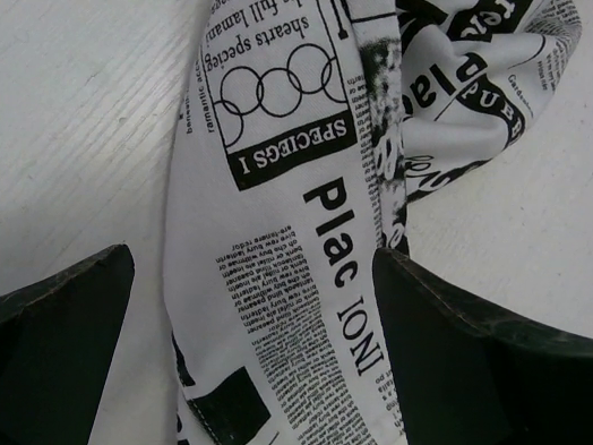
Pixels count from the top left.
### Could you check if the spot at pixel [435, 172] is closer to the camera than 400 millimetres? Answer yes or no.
yes

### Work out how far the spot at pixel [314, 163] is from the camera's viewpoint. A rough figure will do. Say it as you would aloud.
one hundred ninety-one millimetres

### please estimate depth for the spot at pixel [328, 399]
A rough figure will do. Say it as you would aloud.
two hundred forty-one millimetres

